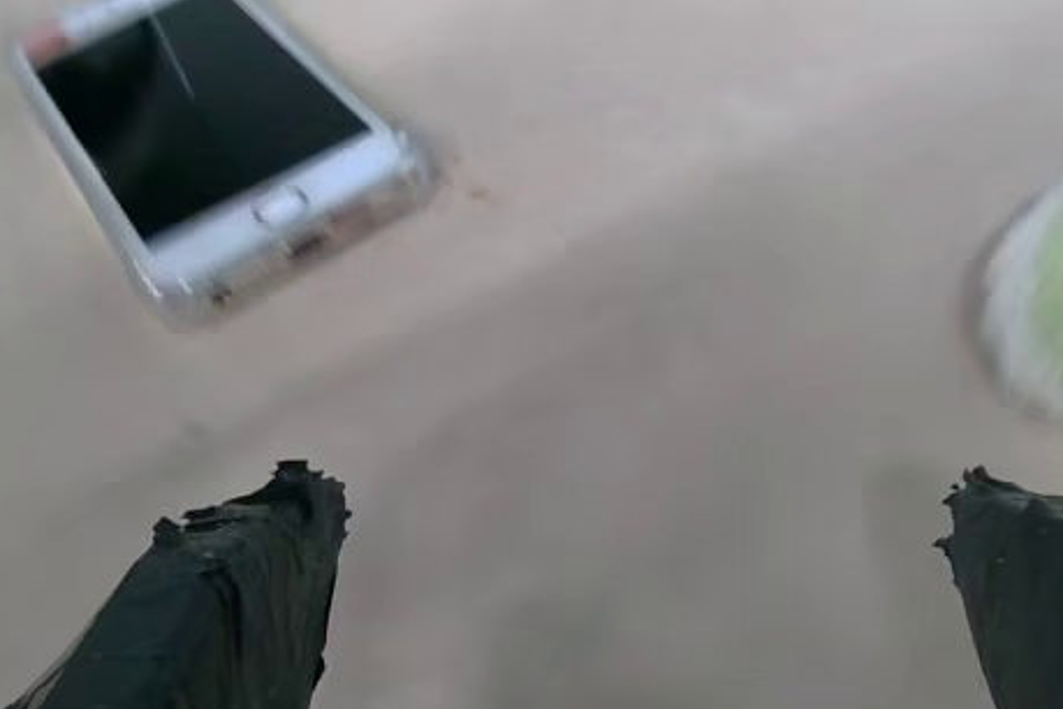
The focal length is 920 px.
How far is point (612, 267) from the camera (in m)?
0.159
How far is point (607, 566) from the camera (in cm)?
12.2
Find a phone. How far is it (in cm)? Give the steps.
Pixel: (223, 195)
Opposite edges: (87, 197), (322, 62)
Apparent size = sqrt((322 - 87)^2 + (197 - 62)^2) = 271 px
Actual size: about 5.8 cm
Depth = focal length * actual size / apparent size = 920 * 5.8 / 271 = 19.7 cm
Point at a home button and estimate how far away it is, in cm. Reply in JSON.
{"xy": [283, 207], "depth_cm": 17.9}
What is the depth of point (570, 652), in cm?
11.5
